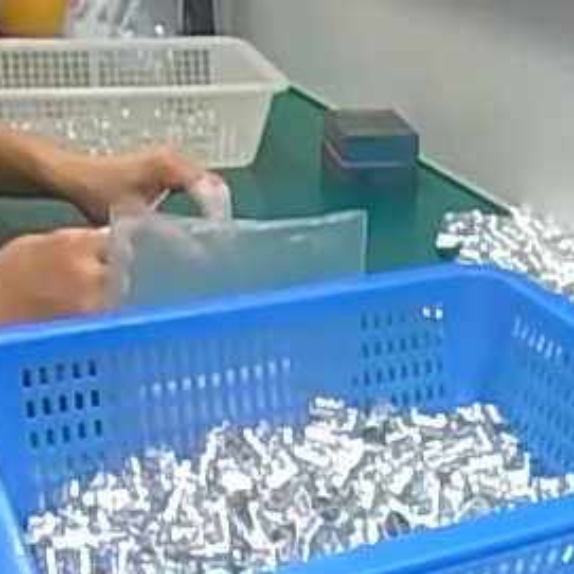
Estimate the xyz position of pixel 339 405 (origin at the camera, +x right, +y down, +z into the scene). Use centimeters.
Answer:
(2.7, 5.9, 59.1)

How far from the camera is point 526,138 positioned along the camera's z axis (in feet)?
4.058

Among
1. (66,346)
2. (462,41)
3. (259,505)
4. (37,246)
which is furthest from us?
(462,41)

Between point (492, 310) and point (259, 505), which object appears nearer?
point (259, 505)

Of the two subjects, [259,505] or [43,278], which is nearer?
[259,505]

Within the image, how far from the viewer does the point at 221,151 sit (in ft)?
3.562

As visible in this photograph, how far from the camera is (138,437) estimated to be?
55.6cm

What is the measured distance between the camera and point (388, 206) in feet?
3.482

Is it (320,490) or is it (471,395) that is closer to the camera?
(320,490)

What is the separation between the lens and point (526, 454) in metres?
0.568

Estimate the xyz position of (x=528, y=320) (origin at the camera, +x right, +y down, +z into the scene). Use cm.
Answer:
(12.0, 1.7, 58.0)

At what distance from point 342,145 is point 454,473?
0.525m

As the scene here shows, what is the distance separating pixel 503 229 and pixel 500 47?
24.8cm

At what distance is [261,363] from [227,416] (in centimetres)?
4.2

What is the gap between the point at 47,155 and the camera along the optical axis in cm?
84.4

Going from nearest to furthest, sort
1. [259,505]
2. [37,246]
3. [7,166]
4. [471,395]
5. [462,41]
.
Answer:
1. [259,505]
2. [471,395]
3. [37,246]
4. [7,166]
5. [462,41]

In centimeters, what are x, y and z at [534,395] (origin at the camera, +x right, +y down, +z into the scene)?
(12.4, 5.4, 58.5)

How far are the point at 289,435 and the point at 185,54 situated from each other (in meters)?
0.740

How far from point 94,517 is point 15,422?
0.190ft

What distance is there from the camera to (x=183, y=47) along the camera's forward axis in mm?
1228

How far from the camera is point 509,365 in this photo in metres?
0.593

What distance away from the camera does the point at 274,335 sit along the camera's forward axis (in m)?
0.594

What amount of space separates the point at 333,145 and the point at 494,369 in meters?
0.487
